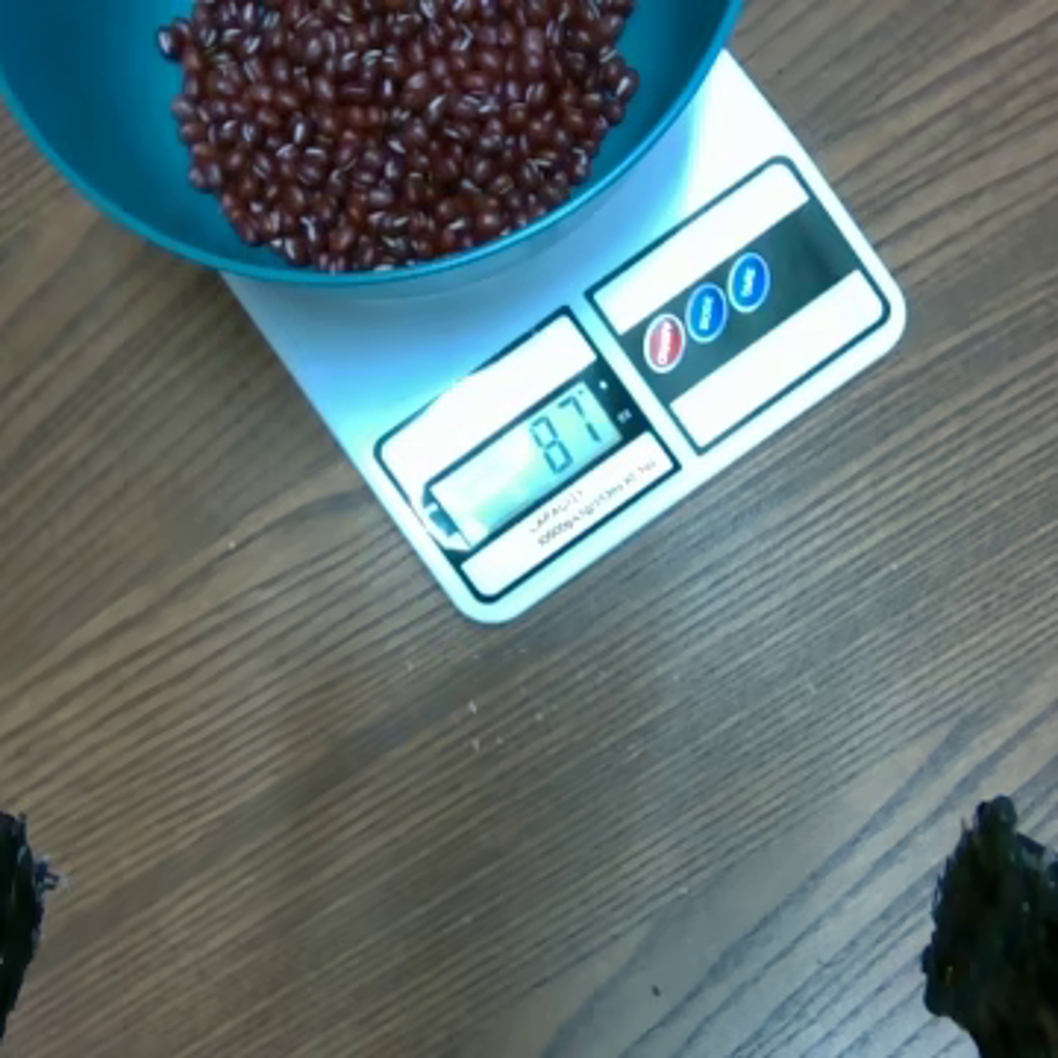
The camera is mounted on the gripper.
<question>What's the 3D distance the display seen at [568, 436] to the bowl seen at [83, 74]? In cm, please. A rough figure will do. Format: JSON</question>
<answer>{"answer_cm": 15}</answer>
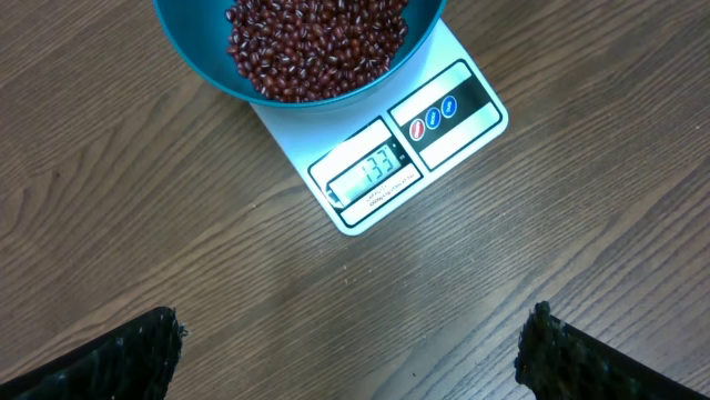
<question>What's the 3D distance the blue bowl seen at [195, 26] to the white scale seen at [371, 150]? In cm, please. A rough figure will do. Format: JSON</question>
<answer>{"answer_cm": 14}</answer>
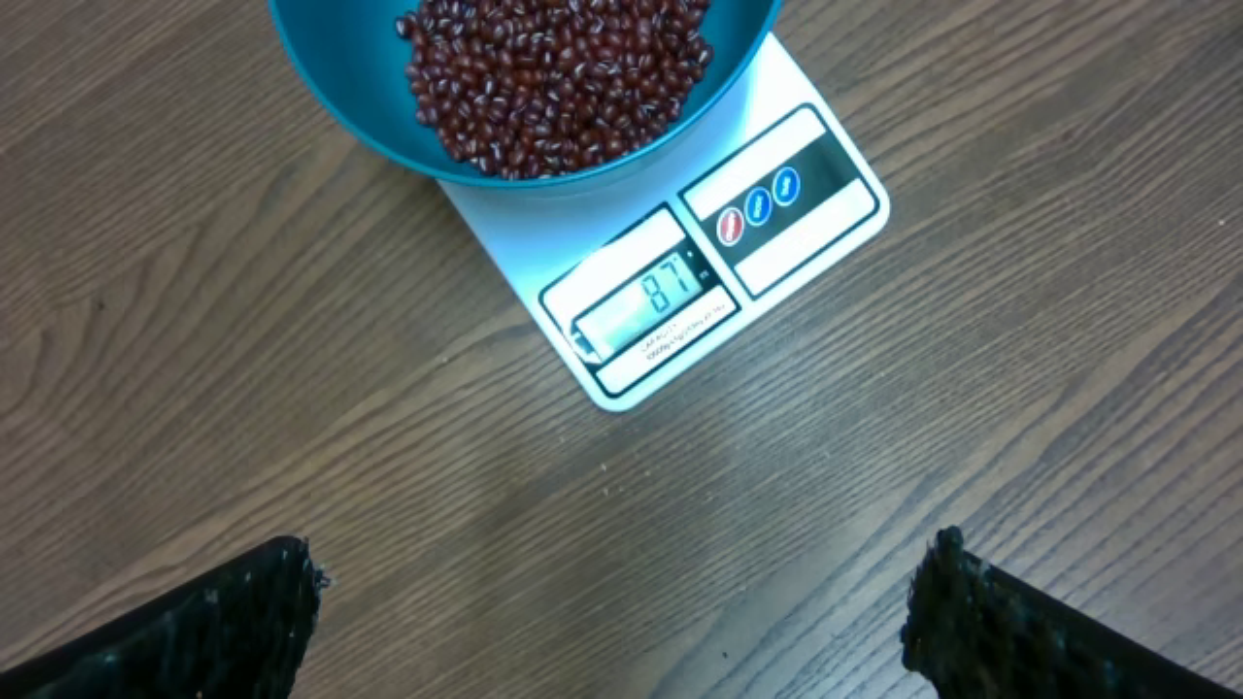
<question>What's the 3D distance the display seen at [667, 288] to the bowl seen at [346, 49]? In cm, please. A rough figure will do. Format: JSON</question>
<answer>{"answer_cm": 15}</answer>
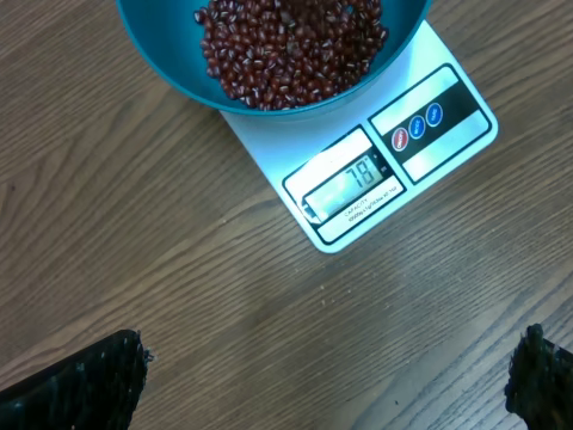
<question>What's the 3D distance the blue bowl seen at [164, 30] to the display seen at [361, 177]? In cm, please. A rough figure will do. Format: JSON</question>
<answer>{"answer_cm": 15}</answer>
